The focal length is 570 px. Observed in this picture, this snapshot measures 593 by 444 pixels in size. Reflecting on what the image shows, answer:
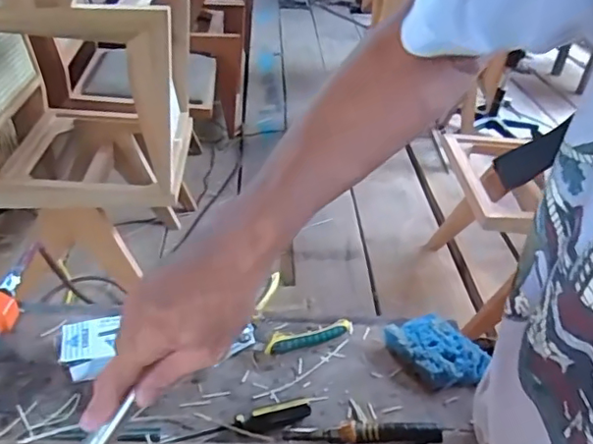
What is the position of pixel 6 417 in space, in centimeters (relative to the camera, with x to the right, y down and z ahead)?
(-31.4, 21.2, 61.8)

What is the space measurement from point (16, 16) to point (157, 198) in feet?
1.842

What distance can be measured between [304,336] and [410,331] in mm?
141

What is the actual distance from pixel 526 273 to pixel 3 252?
5.958 feet

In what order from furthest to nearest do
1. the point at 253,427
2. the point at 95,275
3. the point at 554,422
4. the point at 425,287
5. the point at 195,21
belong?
the point at 195,21 > the point at 425,287 > the point at 95,275 > the point at 253,427 > the point at 554,422

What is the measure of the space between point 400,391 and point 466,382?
0.283ft

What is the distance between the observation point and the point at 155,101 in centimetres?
169.9

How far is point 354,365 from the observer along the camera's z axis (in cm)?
72.3

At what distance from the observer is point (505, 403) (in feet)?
1.251

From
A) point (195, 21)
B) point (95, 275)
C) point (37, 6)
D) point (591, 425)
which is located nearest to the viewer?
point (591, 425)

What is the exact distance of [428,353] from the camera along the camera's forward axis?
0.729 metres

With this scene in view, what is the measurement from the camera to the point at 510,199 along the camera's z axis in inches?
81.50

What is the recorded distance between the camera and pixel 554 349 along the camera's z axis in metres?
0.296

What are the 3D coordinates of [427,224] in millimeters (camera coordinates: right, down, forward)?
(560, 10, 2442)

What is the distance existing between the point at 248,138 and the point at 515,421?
250.6 cm

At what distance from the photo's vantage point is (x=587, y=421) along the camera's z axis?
0.932 feet

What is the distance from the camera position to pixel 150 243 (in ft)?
6.622

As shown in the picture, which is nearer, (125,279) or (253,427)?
(253,427)

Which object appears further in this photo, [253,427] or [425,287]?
[425,287]

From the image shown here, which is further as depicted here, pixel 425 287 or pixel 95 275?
pixel 425 287

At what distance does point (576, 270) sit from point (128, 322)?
0.269m

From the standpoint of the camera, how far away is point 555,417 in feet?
1.028

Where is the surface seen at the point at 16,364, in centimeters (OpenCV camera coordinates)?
(-32.8, 16.7, 67.0)
